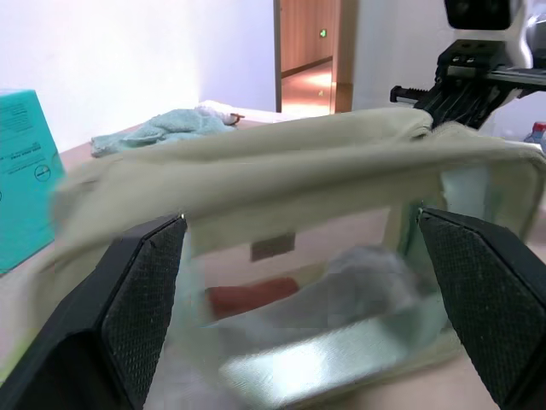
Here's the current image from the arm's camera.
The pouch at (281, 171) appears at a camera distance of 0.14 metres.
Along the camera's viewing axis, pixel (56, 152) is 0.37 metres out.
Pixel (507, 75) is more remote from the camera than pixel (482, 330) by 0.16 metres.
